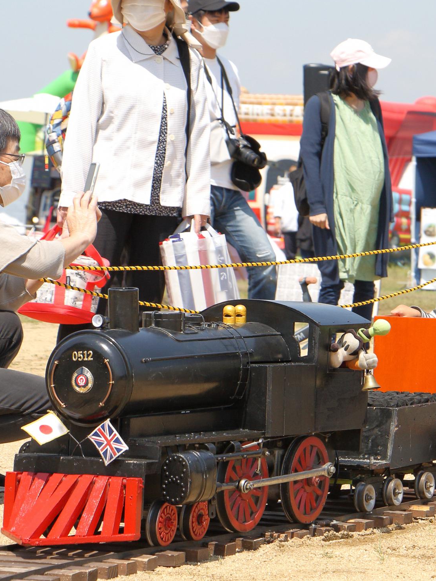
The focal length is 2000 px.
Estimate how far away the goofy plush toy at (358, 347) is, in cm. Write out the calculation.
Edges: (331, 366), (389, 323)
Physical size ≈ 29.3 cm
Size in the image = √((389 − 331)² + (366 − 323)²) = 72 px
Depth = focal length × physical size ÷ size in the image = 2000 × 29.3 ÷ 72 = 813.9 cm
